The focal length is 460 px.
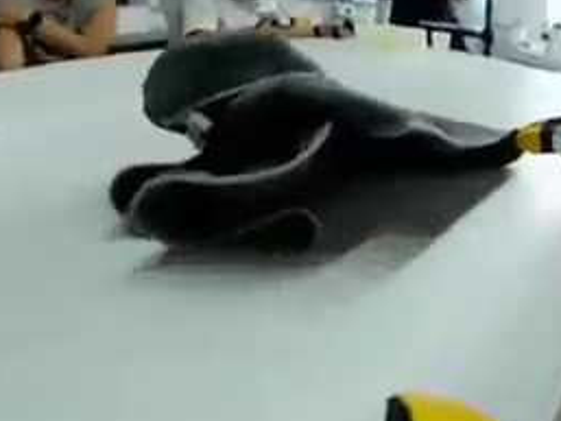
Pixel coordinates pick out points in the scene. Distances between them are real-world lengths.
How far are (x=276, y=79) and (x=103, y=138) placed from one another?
0.266 metres

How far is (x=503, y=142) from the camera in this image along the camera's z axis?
0.474m

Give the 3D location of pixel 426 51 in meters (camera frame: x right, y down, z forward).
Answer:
(0.604, -0.609, 1.688)

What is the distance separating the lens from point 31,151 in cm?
45.3

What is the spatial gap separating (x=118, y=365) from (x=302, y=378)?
8.7 centimetres

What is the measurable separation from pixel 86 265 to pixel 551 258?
1.128ft

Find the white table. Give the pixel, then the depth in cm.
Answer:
(33, 389), 17.6 cm

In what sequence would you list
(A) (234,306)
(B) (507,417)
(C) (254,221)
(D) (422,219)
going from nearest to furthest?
(B) (507,417) < (A) (234,306) < (C) (254,221) < (D) (422,219)

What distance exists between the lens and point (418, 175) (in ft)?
1.487

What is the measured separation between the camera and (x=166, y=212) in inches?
11.02

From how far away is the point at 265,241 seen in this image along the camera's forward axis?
31.8cm

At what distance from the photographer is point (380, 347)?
22.9 cm

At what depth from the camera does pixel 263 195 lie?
0.292m

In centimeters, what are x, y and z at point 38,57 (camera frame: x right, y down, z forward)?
(-87.8, -57.4, 146.6)

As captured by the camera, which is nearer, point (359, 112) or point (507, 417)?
point (507, 417)

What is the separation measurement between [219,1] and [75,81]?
134.1cm

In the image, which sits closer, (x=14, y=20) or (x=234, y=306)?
(x=234, y=306)

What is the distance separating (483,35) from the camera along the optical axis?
7.069ft
